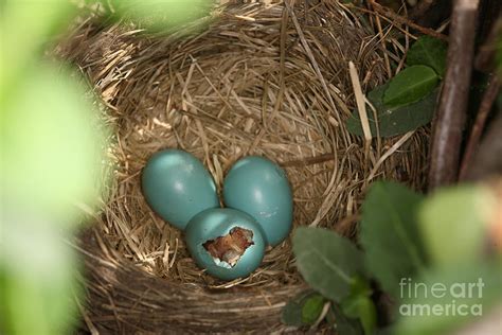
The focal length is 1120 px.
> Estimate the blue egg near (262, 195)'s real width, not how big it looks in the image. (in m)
0.017 m
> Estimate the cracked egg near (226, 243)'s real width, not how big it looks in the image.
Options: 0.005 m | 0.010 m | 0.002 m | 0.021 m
0.021 m
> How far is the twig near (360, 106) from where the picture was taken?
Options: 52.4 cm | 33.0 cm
33.0 cm
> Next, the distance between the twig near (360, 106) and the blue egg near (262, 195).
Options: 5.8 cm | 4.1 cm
4.1 cm
